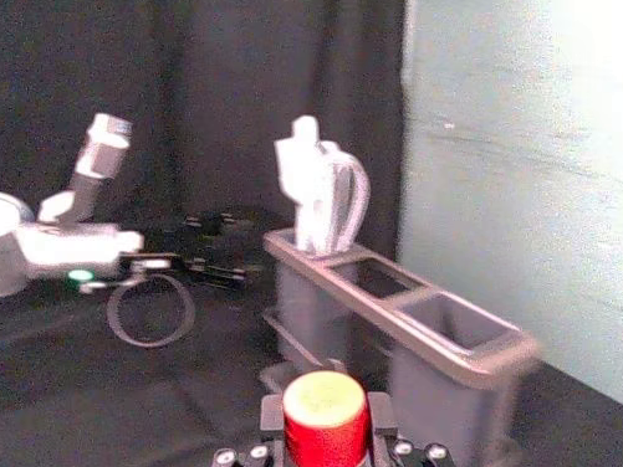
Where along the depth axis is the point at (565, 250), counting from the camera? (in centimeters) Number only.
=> 79.6
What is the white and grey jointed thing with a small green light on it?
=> It looks like a robot arm.
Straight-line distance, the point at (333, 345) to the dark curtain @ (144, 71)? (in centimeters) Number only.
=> 61.1
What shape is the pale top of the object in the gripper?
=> Round
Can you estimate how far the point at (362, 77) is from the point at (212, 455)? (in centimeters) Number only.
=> 78.1
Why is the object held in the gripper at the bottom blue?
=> It isn't blue; the object in the gripper is red with a pale yellowish top.
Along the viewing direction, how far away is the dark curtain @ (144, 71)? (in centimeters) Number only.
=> 81.0
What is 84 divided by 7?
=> 84 divided by 7 is 12.
